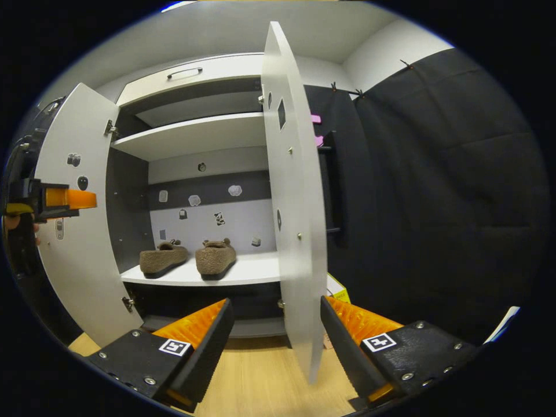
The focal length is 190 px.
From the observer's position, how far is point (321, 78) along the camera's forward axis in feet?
3.639

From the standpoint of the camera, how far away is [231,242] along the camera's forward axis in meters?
0.690

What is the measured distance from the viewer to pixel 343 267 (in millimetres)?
926

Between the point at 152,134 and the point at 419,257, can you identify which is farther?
the point at 419,257

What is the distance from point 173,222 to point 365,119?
4.463ft

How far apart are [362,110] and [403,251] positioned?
1.110 metres

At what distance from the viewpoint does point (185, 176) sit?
0.665 metres

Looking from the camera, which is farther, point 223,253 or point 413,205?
point 413,205

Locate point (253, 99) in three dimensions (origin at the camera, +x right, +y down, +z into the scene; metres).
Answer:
(-0.083, -0.444, 0.557)

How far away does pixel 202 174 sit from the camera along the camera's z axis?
673 mm

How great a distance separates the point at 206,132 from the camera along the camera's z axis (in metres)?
0.493

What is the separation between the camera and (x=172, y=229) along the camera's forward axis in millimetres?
661

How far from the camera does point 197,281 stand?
0.413 meters

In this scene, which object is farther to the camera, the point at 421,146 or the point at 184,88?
the point at 421,146

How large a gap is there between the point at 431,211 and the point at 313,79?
4.300 feet

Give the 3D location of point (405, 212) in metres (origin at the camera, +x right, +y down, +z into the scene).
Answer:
(0.711, 0.019, 0.855)

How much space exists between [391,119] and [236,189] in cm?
103.9

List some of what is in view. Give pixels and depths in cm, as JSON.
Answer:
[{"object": "back panel", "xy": [225, 223], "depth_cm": 68.6}]
